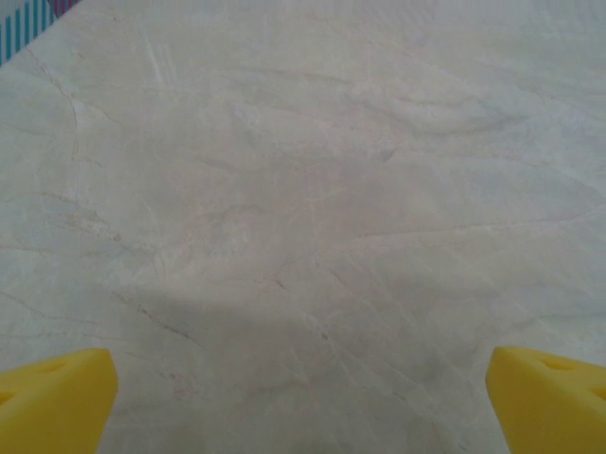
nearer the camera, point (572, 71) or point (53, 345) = point (53, 345)
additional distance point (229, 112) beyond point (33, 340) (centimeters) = 7.1
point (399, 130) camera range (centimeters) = 19.9
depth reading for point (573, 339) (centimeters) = 13.5
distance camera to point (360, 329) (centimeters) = 13.9
